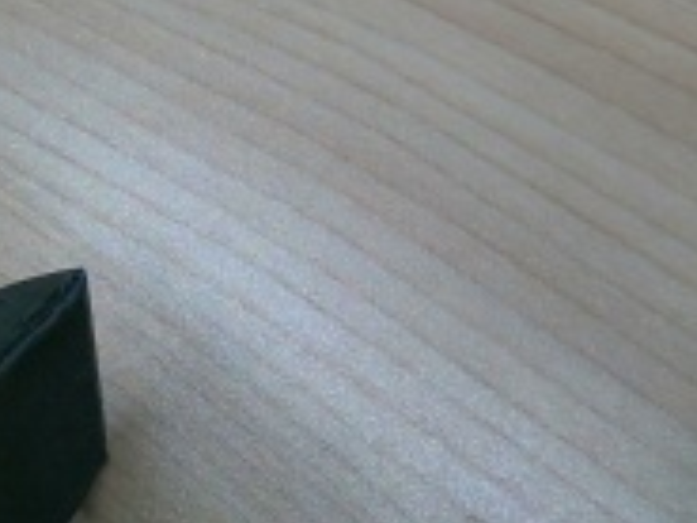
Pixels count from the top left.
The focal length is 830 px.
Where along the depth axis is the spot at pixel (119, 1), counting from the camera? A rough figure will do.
13 centimeters
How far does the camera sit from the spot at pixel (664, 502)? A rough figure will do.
9 centimeters
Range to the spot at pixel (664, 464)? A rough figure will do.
10 centimeters
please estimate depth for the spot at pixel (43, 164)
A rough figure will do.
12 centimeters
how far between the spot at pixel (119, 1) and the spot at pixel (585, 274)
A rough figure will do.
9 centimeters
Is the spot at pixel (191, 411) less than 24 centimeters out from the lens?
yes
